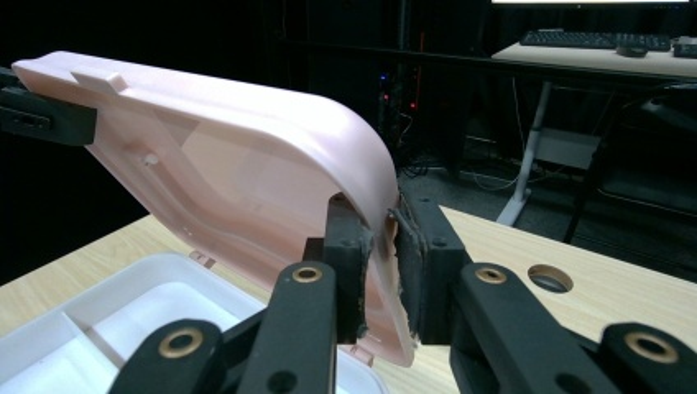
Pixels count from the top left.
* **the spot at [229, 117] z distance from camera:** 9.6 cm
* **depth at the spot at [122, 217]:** 103.0 cm
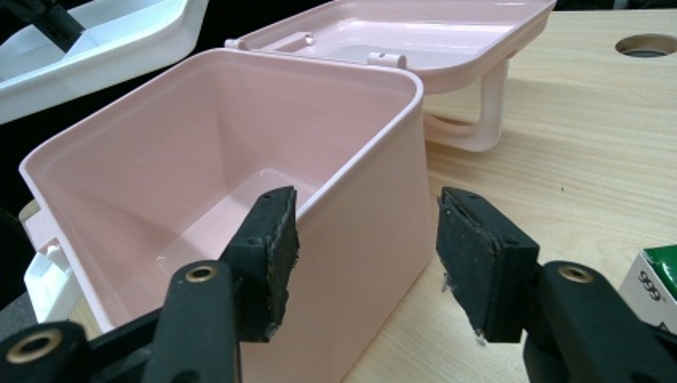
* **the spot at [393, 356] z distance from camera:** 19.8 cm
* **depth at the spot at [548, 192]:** 24.9 cm
